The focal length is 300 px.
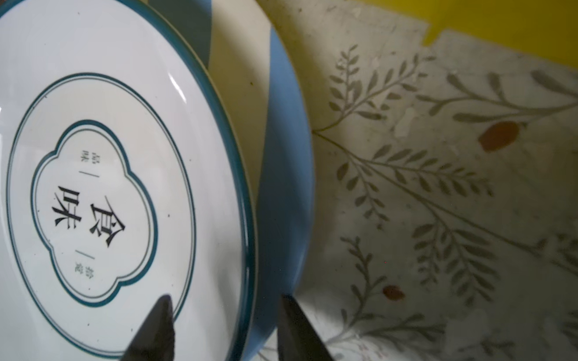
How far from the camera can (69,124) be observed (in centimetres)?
12.9

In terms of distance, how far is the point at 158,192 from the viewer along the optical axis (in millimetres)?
122

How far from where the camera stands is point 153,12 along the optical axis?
3.75 inches

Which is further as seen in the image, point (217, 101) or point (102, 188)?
point (102, 188)

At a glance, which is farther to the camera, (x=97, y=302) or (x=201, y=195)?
(x=97, y=302)

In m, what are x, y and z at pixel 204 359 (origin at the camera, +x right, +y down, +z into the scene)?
(-0.032, 0.062, 0.113)

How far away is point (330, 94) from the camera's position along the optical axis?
0.382 feet

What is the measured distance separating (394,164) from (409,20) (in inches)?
1.85

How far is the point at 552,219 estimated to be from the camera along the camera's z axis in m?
0.109

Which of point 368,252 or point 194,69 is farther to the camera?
point 368,252

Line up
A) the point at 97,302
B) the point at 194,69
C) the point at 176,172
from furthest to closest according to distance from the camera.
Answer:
the point at 97,302
the point at 176,172
the point at 194,69

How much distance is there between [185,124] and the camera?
107 millimetres

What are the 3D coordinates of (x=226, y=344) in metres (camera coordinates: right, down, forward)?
(-0.023, 0.053, 0.108)

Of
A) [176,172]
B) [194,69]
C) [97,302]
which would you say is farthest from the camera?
[97,302]

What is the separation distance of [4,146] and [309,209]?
0.172 meters

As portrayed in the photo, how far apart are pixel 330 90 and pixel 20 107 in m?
0.159

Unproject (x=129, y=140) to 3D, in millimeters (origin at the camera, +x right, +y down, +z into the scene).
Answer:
(-72, -16, 122)

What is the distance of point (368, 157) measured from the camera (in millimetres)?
117

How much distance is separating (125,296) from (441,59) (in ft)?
0.517

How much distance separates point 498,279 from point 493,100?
5.4 cm

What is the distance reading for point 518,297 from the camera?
0.114 m

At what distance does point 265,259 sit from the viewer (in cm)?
11.8

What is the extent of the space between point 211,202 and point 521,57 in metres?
0.108
